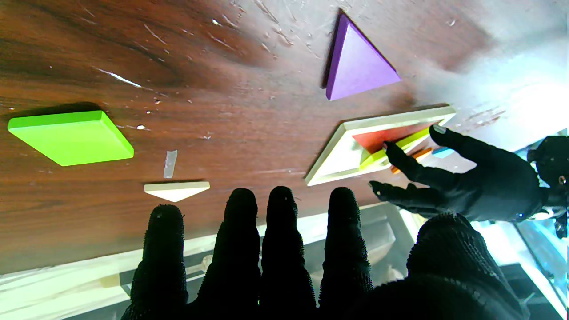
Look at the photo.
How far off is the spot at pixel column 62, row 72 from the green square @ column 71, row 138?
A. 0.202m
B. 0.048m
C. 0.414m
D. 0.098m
B. 0.048m
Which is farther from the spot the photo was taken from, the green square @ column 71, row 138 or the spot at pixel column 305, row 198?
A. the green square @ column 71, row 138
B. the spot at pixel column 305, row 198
B. the spot at pixel column 305, row 198
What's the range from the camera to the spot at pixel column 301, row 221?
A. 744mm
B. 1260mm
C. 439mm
A. 744mm
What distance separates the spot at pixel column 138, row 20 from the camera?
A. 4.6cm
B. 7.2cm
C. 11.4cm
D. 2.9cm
C. 11.4cm
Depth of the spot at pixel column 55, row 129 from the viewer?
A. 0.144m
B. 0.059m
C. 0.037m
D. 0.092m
A. 0.144m
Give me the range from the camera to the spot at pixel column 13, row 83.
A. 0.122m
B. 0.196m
A. 0.122m
